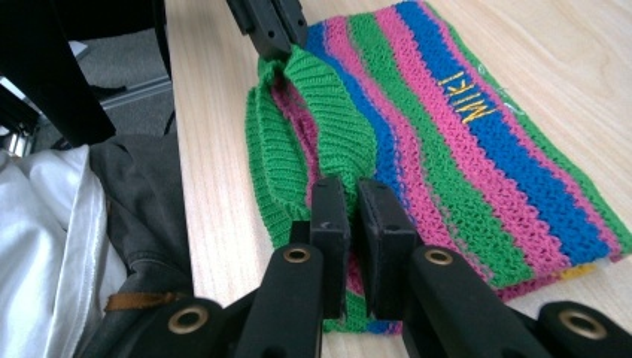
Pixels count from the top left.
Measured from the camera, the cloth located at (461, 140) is 0.126 metres away.
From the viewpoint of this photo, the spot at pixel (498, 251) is 0.094 metres away.
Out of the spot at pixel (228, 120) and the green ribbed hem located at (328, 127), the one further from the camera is the spot at pixel (228, 120).
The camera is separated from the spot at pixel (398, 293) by 0.074 metres.
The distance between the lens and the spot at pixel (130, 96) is 1.180 metres.
